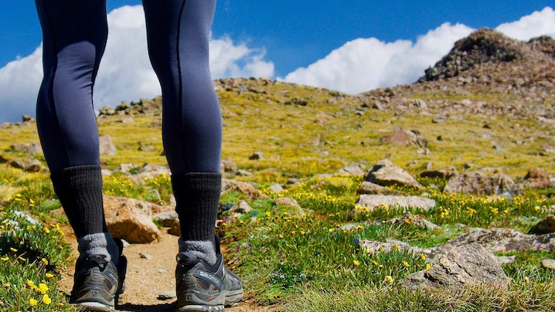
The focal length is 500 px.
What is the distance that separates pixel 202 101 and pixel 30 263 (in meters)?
1.62

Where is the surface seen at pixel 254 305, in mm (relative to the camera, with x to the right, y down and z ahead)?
(-149, 975, 3264)

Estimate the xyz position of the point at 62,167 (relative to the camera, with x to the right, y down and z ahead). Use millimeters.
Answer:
(-1140, 64, 2647)

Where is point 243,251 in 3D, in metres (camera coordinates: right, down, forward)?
(-0.30, 0.86, 4.53)

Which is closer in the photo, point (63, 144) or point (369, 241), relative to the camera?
point (63, 144)

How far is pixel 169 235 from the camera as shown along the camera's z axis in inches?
240

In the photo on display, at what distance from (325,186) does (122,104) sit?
6148 centimetres

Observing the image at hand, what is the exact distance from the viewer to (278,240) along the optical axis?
14.8ft

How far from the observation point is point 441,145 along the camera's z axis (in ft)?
134

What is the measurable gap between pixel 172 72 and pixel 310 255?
1.89 m

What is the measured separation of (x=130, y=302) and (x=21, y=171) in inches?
409

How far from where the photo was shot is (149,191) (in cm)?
861

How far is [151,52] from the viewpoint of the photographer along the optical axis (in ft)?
9.00

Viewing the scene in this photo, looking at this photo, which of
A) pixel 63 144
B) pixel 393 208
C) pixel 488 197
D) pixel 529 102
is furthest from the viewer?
pixel 529 102

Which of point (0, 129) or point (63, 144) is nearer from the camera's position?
point (63, 144)

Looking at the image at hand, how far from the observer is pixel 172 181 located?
8.99 feet

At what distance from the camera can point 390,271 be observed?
126 inches

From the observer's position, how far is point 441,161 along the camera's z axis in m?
28.9

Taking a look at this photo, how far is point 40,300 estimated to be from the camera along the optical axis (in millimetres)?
2238

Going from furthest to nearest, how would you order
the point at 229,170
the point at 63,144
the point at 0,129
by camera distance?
the point at 0,129
the point at 229,170
the point at 63,144

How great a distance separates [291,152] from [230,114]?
98.8ft

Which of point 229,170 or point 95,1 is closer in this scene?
point 95,1

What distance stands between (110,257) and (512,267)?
2.90 meters
